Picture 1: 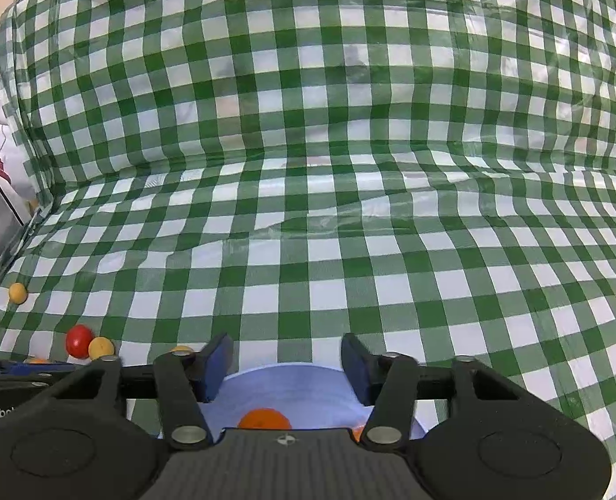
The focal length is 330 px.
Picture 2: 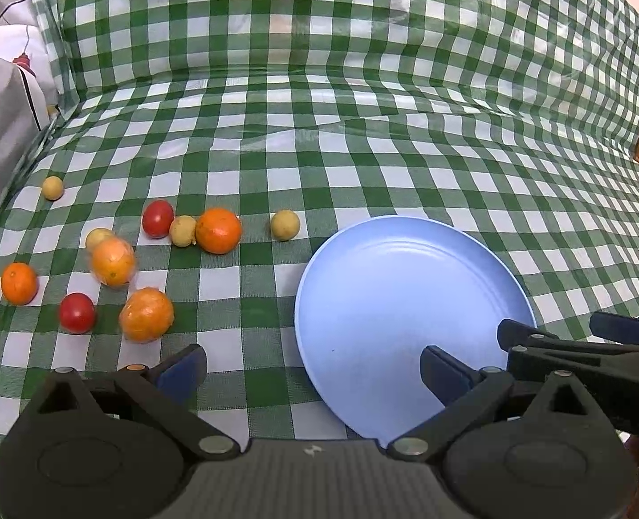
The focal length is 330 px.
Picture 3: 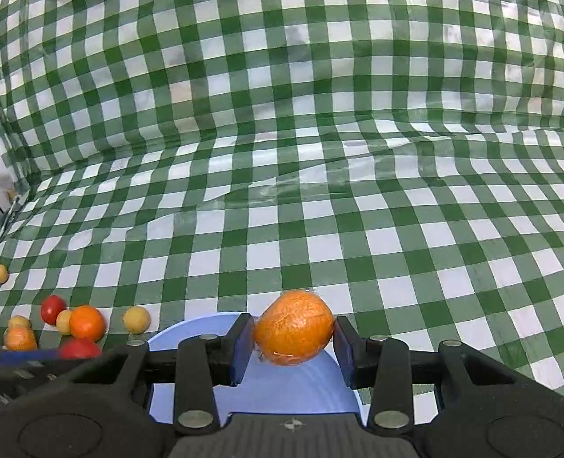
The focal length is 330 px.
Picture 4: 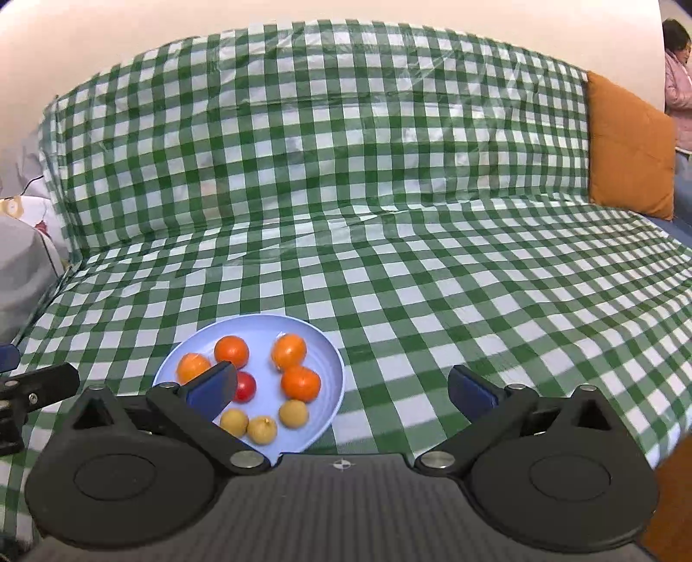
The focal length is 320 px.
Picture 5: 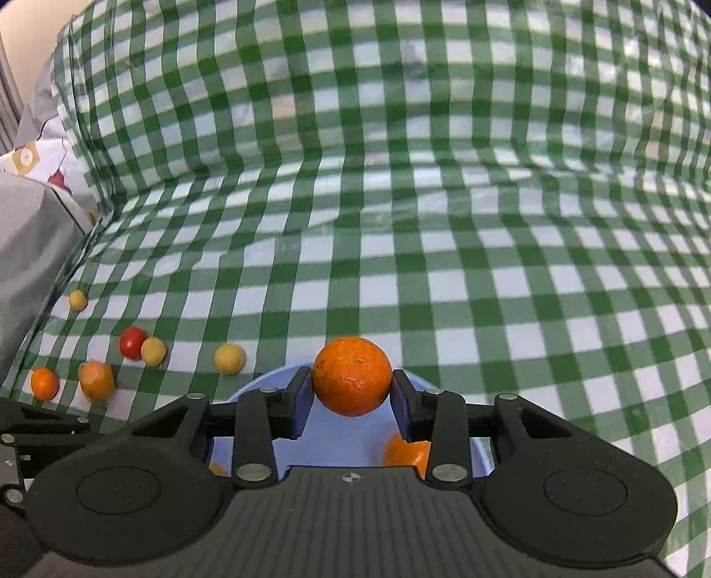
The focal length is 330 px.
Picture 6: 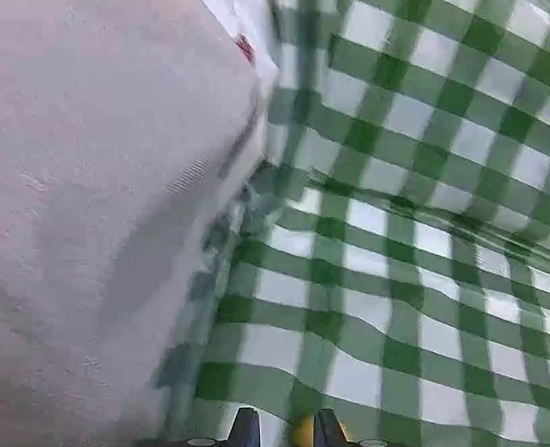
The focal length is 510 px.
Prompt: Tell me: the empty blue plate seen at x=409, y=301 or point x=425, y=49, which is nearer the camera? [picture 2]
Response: The empty blue plate seen at x=409, y=301

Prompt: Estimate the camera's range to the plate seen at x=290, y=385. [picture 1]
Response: 23.1 centimeters

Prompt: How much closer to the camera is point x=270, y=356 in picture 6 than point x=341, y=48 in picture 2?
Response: 16.8 centimeters

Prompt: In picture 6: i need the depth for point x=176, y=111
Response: 19.8 centimeters

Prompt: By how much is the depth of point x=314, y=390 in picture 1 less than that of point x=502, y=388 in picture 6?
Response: 9.0 centimeters

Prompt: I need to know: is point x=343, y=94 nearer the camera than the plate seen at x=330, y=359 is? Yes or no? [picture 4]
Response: No

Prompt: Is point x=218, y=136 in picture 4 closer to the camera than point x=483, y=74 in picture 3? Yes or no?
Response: No

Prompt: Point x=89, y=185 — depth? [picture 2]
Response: 29.4 centimeters

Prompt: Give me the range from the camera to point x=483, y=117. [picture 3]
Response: 47.4 centimeters

